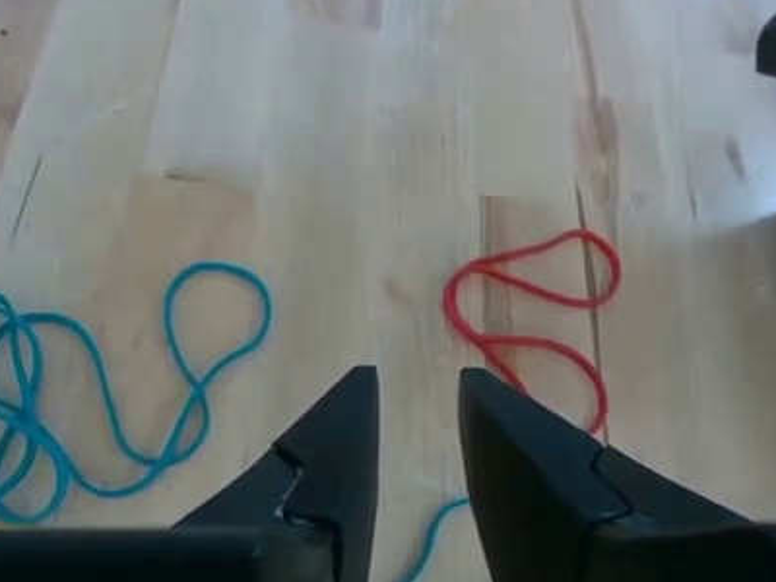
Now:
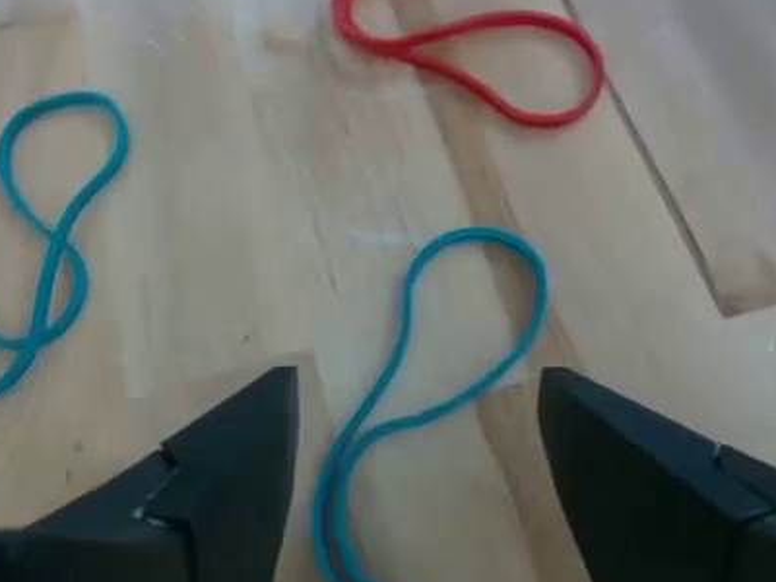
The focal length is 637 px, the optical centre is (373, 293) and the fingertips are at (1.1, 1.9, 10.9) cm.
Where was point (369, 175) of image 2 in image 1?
[432, 427]
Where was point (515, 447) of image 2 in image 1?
out of view
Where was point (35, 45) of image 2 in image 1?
[216, 208]
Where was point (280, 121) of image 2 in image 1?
[382, 357]
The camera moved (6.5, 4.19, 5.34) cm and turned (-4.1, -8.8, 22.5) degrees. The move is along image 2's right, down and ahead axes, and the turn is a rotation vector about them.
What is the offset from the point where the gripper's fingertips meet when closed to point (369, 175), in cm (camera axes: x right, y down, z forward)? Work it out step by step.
Same point in image 1: (432, 427)
Lens distortion: small
Without the rotation = (432, 427) rotated by (4.1, 8.8, -22.5) degrees = (569, 332)
Disparity in x = 569 - 369 = 200 px
Pixels from centre = 569 - 373 = 196 px
Depth = (focal length × move right - pixels from centre × move ahead) / disparity = (637 × 6.5 - 196 × 5.34) / 200 = (4140.5 - 1046.64) / 200 = 3093.86 / 200 = 15.5 cm
Right of the camera = (x - centre x) × depth / focal length = (369 - 373) × 15.5 / 637 = -0.1 cm
Down from the camera = (y - centre y) × depth / focal length = (175 - 293) × 15.5 / 637 = -2.9 cm
From the fingertips = (right, down, depth) - fingertips = (-0.1, -2.9, 15.5) - (1.1, 1.9, 10.9) = (-1.2, -4.8, 4.6) cm
Between the fingers? no
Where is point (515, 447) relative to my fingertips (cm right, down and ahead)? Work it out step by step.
Same point in image 1: out of view, so can't triangulate
Estimated depth ≈ 13.0 cm
Right of the camera = (x - centre x) × depth / focal length = (515 - 373) × 13.0 / 637 = 2.9 cm
Down from the camera = (y - centre y) × depth / focal length = (447 - 293) × 13.0 / 637 = 3.1 cm
From the fingertips = (right, down, depth) - fingertips = (2.9, 3.1, 13.0) - (1.1, 1.9, 10.9) = (1.8, 1.2, 2.1) cm
Between the fingers? no
